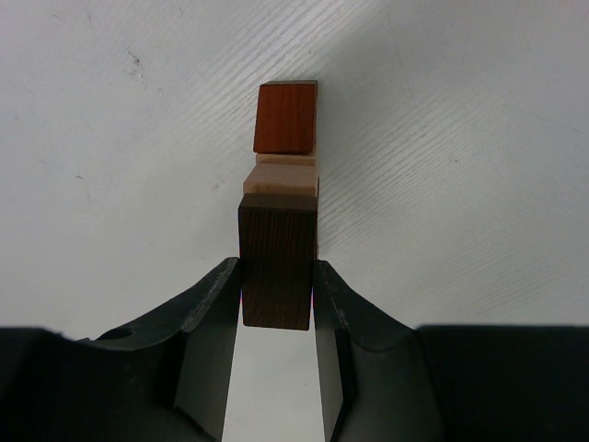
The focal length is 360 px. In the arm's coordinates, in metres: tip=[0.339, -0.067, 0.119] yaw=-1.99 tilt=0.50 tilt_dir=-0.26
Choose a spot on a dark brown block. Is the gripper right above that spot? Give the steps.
Dark brown block: pixel (277, 223)
Going straight down, the gripper lands at: (277, 267)
Gap right in the picture ≈ 0.001 m
Gap up in the picture ≈ 0.021 m
Picture right, in the arm's axes = (cos(yaw), sin(yaw)) = (cos(-1.99), sin(-1.99)) = (-0.407, -0.913)
Picture up, in the arm's axes = (-sin(yaw), cos(yaw)) = (0.913, -0.407)
Move = gap right × picture right + gap up × picture up = 0.001 × (-0.407, -0.913) + 0.021 × (0.913, -0.407) = (0.019, -0.009) m
New position = tip + move = (0.339, -0.067) + (0.019, -0.009) = (0.358, -0.076) m
Length of the move = √(0.019² + (-0.009)²) = 0.021 m
Lined up (within 0.02 m)? 0.021 ≥ 0.02, so no
